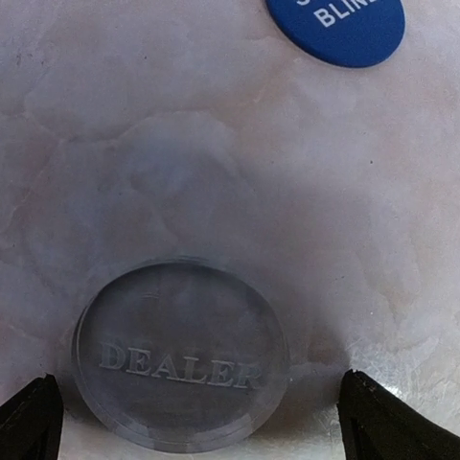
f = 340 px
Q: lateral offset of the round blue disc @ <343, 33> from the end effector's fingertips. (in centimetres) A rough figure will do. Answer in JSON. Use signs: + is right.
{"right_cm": 4}
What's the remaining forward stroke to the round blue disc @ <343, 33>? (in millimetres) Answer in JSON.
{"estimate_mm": 38}
